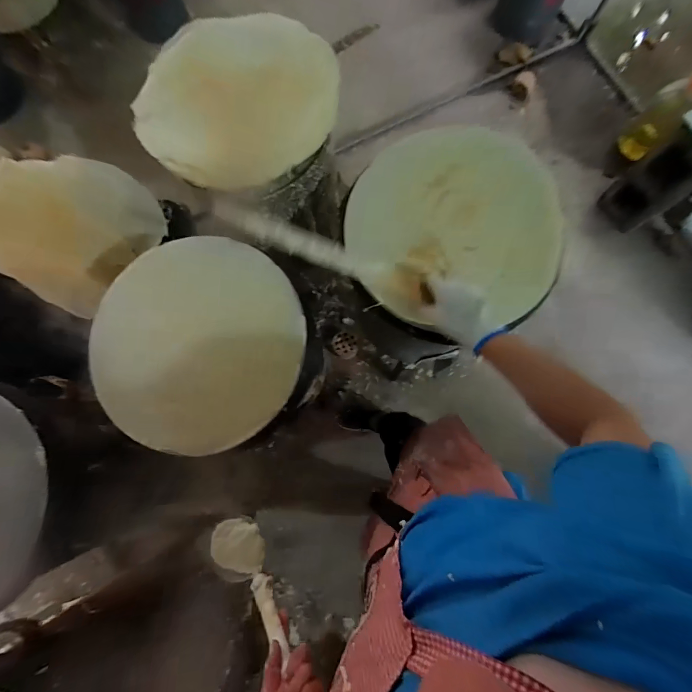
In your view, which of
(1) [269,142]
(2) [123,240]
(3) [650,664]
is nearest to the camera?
(3) [650,664]

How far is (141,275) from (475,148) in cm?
64.5

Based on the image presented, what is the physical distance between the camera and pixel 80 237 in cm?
88.9

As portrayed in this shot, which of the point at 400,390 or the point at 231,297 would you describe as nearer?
the point at 231,297

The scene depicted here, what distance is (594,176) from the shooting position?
1.54m

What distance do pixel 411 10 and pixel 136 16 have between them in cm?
133.6

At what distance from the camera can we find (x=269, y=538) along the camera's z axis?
134.7 centimetres

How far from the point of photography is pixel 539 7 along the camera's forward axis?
5.606ft

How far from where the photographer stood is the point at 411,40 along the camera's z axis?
169.1 cm

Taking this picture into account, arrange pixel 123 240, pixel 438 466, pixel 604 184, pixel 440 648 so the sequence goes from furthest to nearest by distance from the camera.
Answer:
1. pixel 604 184
2. pixel 123 240
3. pixel 438 466
4. pixel 440 648

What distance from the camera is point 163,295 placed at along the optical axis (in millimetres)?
652

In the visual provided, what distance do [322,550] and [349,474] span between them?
289mm

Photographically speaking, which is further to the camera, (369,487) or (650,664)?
(369,487)

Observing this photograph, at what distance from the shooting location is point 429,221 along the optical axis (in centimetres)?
64.1

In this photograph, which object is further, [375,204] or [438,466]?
[375,204]

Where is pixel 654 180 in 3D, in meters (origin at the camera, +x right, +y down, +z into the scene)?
(1.154, -0.620, 1.311)

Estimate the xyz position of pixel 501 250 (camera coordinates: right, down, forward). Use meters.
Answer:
(0.268, -0.165, 0.604)

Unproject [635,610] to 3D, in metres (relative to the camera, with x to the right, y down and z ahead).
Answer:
(0.133, 0.122, 0.161)

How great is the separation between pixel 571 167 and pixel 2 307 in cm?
229.5

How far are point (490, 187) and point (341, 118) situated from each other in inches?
59.72

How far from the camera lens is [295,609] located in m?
1.29

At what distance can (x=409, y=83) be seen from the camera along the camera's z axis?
169.6 cm

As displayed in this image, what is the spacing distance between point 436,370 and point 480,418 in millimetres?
253
